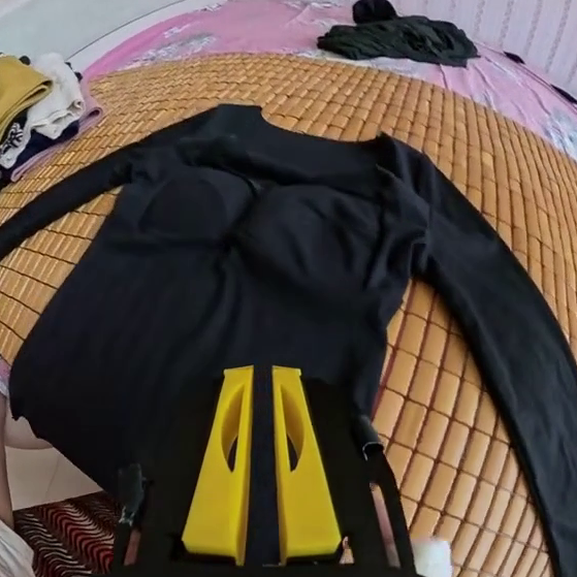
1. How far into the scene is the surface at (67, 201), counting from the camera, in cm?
38.1 cm
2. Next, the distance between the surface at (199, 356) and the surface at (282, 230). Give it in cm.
14.7 cm
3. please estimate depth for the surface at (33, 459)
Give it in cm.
67.0 cm
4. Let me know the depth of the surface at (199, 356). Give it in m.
0.258 m
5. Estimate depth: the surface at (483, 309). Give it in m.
0.270 m
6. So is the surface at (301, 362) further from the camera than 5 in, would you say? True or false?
true
